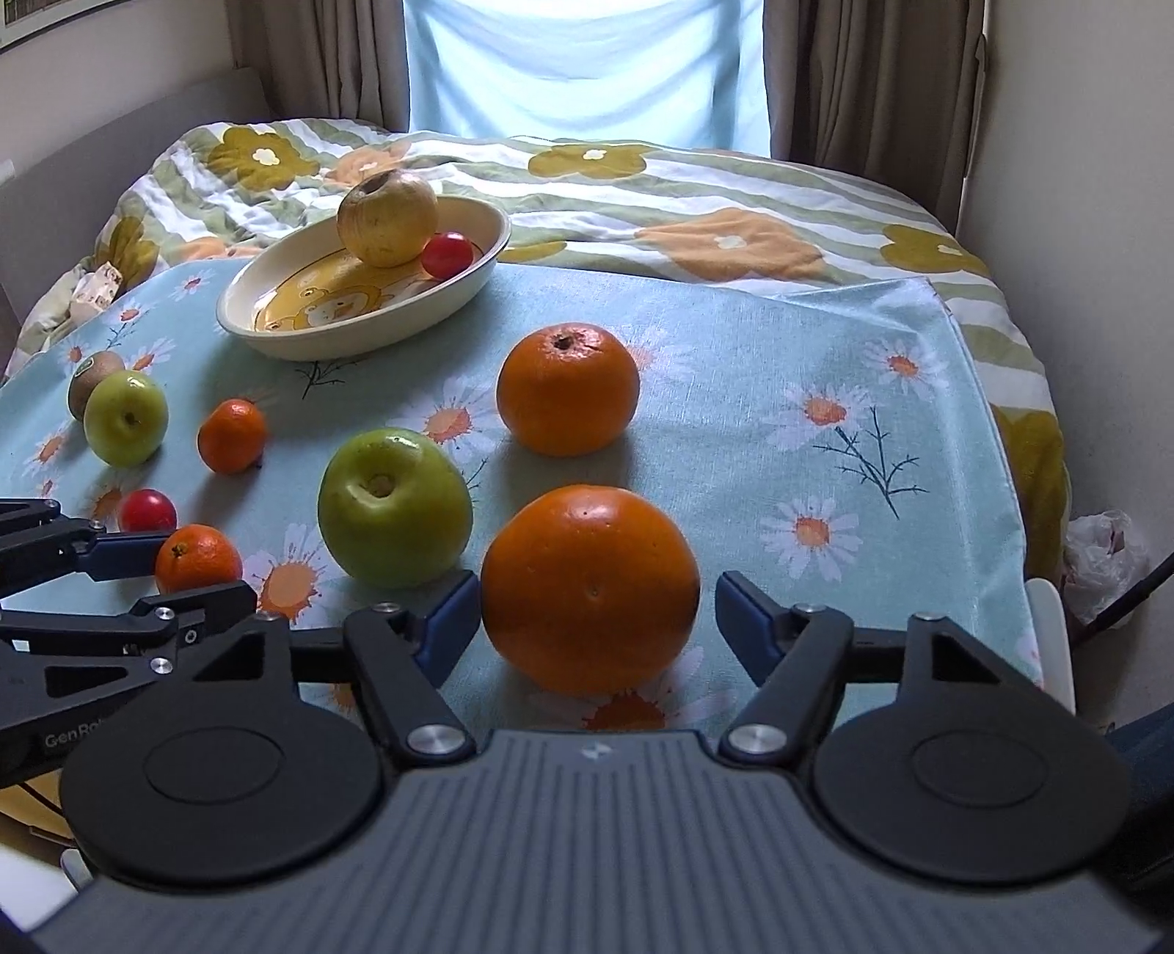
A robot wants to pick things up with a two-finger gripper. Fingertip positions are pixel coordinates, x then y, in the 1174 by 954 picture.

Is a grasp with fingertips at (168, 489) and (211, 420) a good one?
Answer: No

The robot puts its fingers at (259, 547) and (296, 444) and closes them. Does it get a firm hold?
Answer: No

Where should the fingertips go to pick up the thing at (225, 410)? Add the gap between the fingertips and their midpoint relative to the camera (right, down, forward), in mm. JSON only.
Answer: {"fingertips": [[215, 506], [266, 405]], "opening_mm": 67, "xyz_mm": [-168, 0, 222]}

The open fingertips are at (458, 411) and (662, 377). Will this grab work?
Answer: Yes

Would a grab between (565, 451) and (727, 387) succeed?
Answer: No

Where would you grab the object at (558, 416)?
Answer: [[472, 418], [663, 403]]

